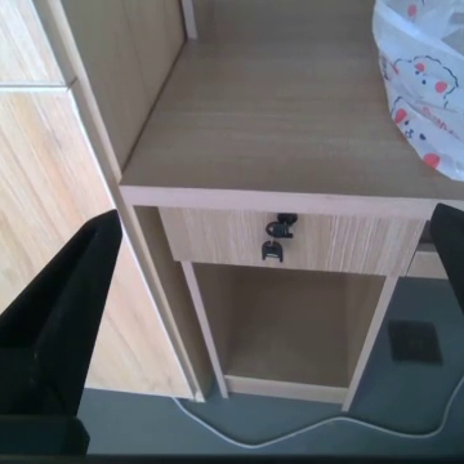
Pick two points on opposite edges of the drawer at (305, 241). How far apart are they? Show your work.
Physical size: about 28.7 cm
Edge pixels: (166, 233), (413, 248)
Apparent size = sqrt((413 - 166)^2 + (248 - 233)^2) = 247 px
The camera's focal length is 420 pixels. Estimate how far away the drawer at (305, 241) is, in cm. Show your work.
Depth = focal length * physical size / apparent size = 420 * 28.7 / 247 = 48.8 cm
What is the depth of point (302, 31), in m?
0.623
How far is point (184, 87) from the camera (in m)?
0.549
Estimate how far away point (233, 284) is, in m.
0.903
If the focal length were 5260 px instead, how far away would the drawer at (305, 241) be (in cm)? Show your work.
Depth = focal length * physical size / apparent size = 5260 * 28.7 / 247 = 611.2 cm
